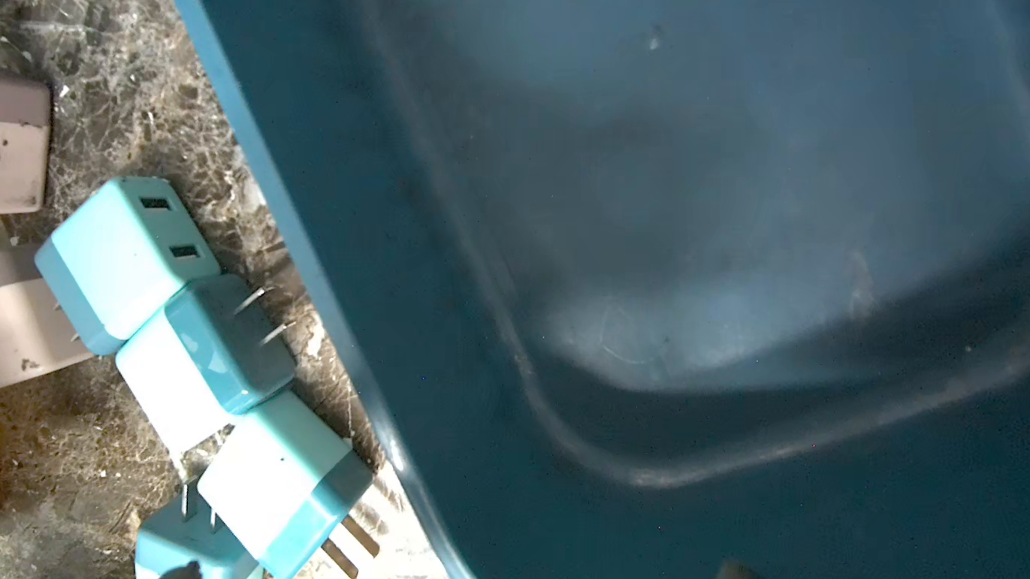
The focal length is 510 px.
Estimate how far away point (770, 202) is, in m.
0.131
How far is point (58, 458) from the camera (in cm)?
22.6
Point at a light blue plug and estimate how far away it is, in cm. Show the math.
Pixel: (119, 257)
Edges: (82, 204), (160, 307)
Size in pixels = √((160 - 82)² + (307 - 204)²) = 129 px
Real size ≈ 4.0 cm
Depth = focal length × real size / size in pixels = 510 × 4.0 / 129 = 15.8 cm
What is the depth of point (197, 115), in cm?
17.6
